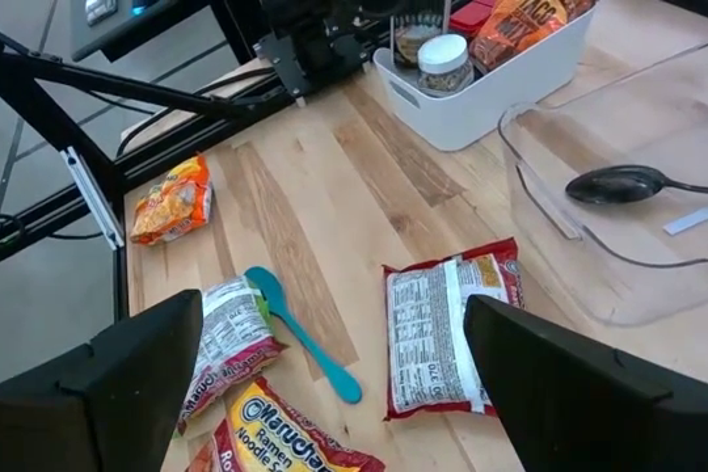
Operator: How far away from the viewer does the black spoon sit? A rough figure will do.
Robot: ~37 centimetres
Operator: How far away from the viewer does the jar at pixel (446, 70) sit? A rough figure will do.
Robot: ~41 centimetres
Operator: How about the jar at pixel (446, 70), does it exceed 8.9 centimetres across?
Robot: No
